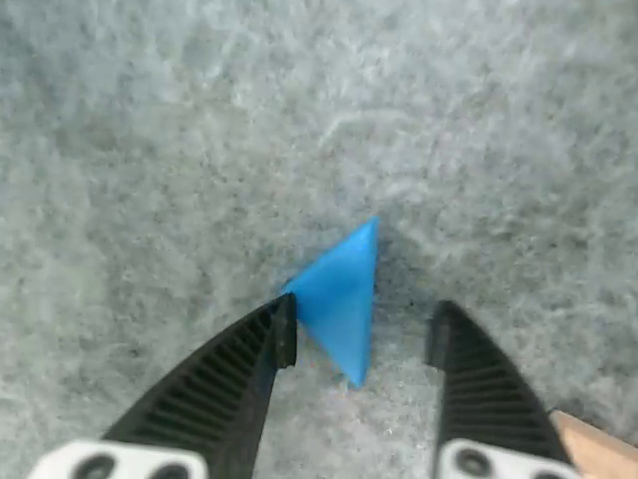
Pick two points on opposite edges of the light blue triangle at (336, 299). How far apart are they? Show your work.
Actual size ≈ 2.1 cm
Endpoints: (296, 297), (372, 302)
Size in the image = √((372 − 296)² + (302 − 297)²) = 76 px
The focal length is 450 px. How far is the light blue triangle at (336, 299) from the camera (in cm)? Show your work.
Distance = focal length × actual size / size in the image = 450 × 2.1 / 76 = 12.4 cm
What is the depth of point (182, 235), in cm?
13.1
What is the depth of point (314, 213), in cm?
12.6
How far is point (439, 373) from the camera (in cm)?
13.4
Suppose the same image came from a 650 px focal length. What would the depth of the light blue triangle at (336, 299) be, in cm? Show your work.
Distance = focal length × actual size / size in the image = 650 × 2.1 / 76 = 18.0 cm
